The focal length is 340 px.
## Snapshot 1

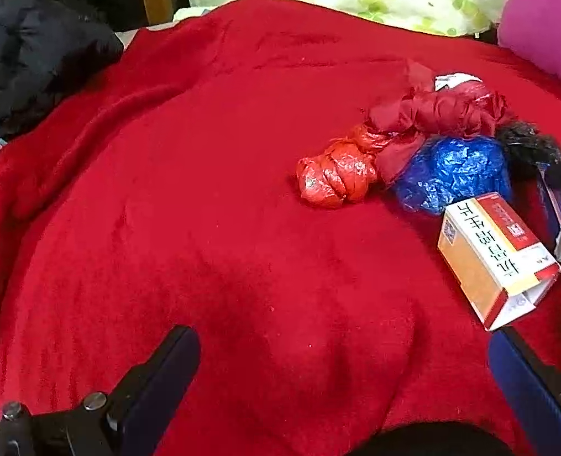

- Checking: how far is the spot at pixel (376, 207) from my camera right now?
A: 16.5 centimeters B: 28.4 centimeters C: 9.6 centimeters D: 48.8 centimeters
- B
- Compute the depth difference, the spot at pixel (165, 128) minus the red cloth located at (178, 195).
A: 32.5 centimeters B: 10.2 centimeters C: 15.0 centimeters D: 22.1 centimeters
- B
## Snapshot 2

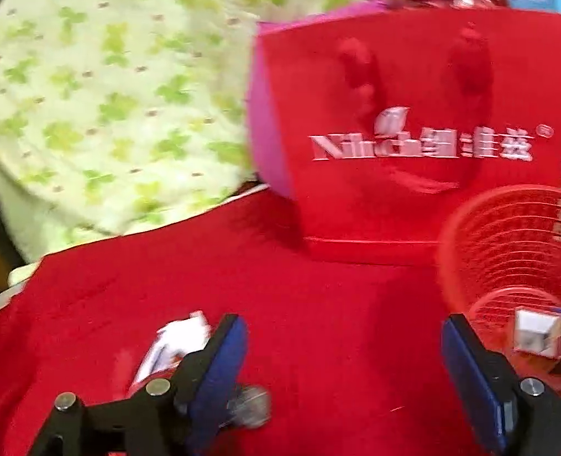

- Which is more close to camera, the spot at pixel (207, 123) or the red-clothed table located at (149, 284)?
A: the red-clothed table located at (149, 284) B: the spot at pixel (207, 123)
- A
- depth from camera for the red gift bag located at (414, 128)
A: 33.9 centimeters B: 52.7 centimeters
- A
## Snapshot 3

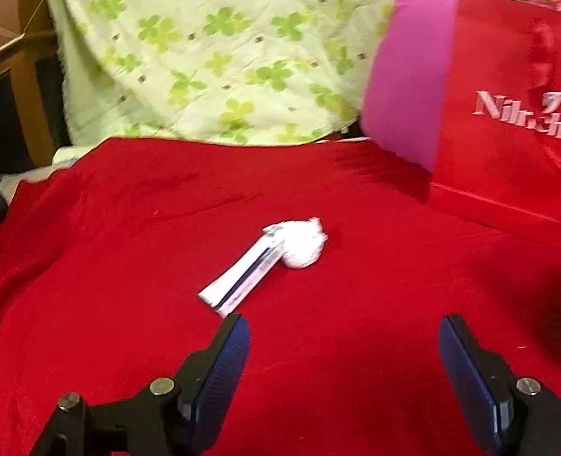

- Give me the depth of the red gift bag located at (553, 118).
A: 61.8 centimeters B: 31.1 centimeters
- B
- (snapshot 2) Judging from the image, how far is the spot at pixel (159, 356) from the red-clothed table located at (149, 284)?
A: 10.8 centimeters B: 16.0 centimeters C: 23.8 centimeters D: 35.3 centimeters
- C
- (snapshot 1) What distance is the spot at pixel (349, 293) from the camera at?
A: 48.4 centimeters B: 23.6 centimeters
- B
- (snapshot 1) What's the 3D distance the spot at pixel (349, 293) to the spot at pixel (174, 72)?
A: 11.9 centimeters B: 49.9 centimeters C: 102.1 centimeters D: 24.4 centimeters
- B
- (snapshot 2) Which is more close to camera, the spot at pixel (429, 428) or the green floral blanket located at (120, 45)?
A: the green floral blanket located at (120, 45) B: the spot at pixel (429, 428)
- B
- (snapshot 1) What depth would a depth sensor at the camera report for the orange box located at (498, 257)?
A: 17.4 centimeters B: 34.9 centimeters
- A
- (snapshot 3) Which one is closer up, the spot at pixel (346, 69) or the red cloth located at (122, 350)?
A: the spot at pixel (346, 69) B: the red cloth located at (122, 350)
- B
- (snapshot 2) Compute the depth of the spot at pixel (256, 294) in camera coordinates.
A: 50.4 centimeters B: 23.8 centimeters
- A
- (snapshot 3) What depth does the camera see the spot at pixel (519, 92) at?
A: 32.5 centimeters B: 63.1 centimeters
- A
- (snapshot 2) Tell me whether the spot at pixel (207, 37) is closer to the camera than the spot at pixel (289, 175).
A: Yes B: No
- B
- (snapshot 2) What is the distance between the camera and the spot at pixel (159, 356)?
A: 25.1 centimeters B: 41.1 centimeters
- B
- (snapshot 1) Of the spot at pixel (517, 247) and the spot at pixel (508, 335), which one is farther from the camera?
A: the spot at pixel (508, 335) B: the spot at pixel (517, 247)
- B
